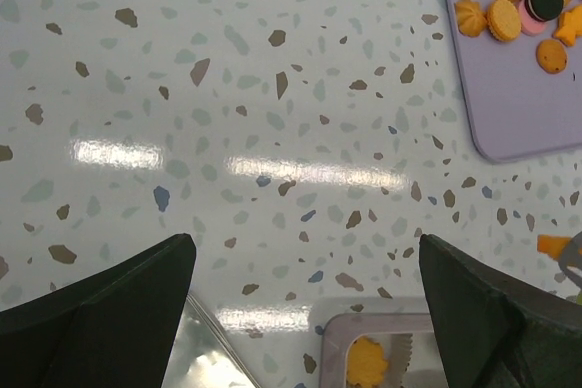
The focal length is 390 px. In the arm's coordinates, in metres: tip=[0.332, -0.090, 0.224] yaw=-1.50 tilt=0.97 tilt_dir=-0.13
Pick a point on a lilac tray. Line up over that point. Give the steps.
Lilac tray: pixel (527, 113)
Going straight down, the gripper lands at: (247, 226)
Gap right in the picture ~ 0.317 m
Gap up in the picture ~ 0.131 m
Picture right, in the arm's axes = (cos(yaw), sin(yaw)) = (cos(-1.50), sin(-1.50)) = (0.071, -0.997)
Picture up, in the arm's axes = (-sin(yaw), cos(yaw)) = (0.997, 0.071)
Move = gap right * picture right + gap up * picture up = 0.317 * (0.071, -0.997) + 0.131 * (0.997, 0.071) = (0.153, -0.307) m
New position = tip + move = (0.332, -0.090) + (0.153, -0.307) = (0.485, -0.397) m
Length of the move = sqrt(0.153**2 + (-0.307)**2) = 0.343 m
Lined up before the move (within 0.02 m)? 0.343 >= 0.02, so no
